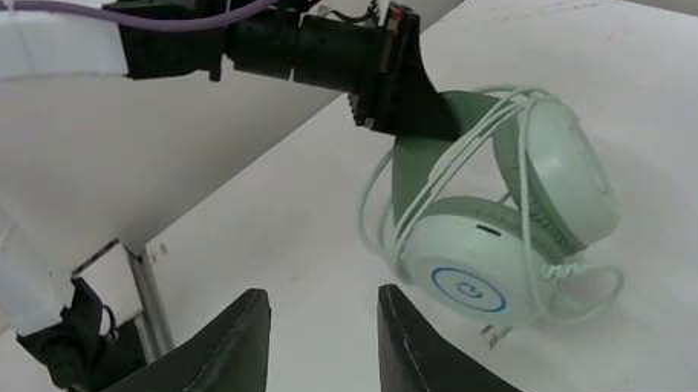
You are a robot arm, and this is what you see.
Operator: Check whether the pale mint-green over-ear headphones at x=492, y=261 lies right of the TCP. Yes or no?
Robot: Yes.
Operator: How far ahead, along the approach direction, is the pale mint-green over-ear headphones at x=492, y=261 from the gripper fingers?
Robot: Something like 5.2 inches.
